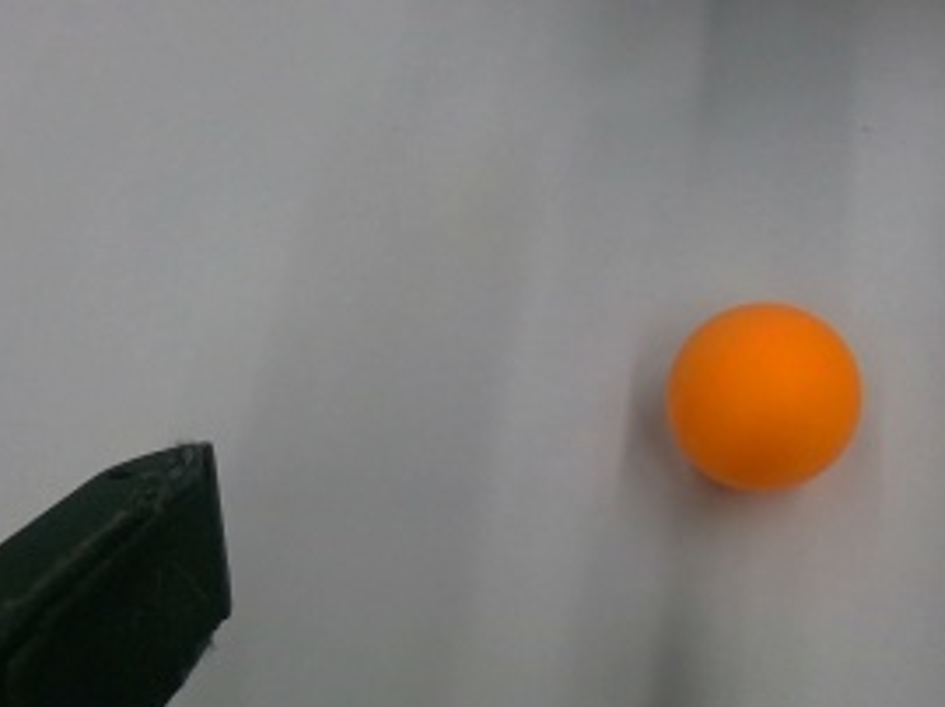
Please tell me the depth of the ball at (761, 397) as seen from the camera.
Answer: Approximately 15.0cm.
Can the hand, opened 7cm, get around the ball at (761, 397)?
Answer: yes
